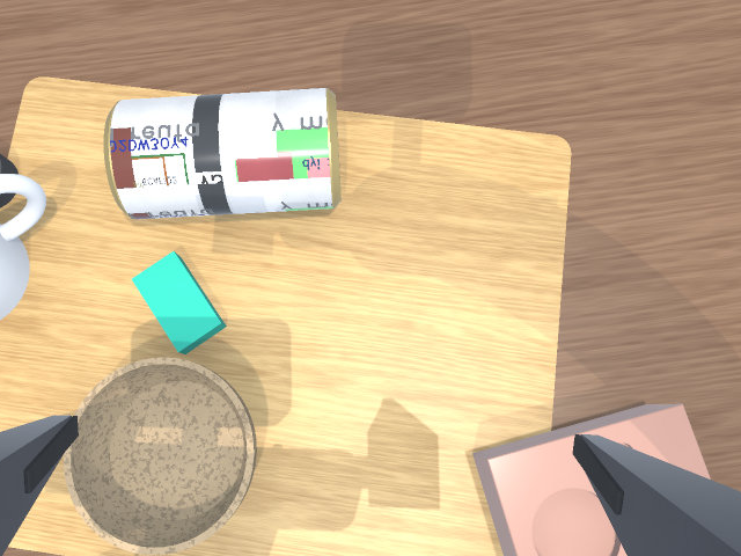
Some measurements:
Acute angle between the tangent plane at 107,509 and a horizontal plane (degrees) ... 78
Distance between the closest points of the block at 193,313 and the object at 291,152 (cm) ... 1.9
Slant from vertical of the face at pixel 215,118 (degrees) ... 77
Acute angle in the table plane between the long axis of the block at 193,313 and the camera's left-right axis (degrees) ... 55
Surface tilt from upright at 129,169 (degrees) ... 60
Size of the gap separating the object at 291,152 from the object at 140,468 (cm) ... 7.9
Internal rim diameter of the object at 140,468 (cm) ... 9.0
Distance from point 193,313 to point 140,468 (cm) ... 9.0
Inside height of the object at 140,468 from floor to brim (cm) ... 3.4
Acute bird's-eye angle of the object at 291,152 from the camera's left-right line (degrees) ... 3
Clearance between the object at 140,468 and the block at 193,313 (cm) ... 0.7
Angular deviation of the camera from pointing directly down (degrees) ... 11
